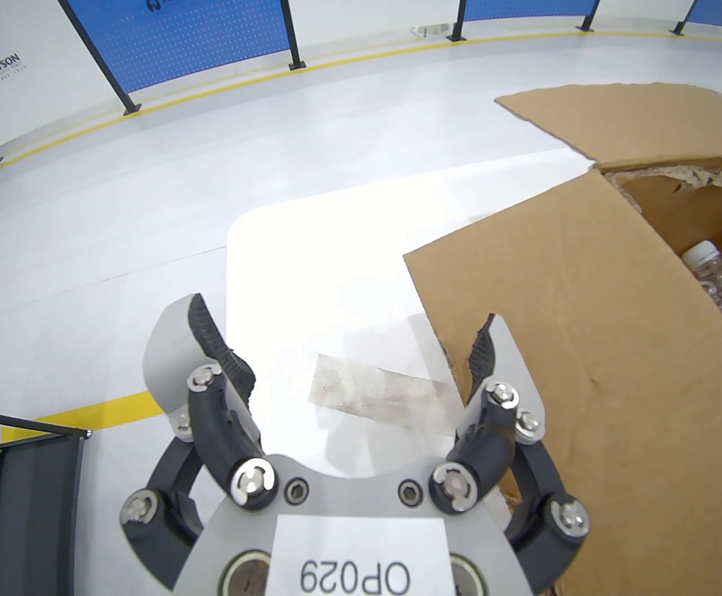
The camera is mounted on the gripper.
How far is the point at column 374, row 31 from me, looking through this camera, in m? Maybe 2.125 m.
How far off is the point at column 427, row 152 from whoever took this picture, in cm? Roughly 144.9 cm.
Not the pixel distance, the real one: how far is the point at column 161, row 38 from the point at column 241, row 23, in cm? Estimated: 59.3 cm.
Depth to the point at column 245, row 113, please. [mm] Maybe 1802 mm.
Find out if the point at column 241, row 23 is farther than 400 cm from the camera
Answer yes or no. No
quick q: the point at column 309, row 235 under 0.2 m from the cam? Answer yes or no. No
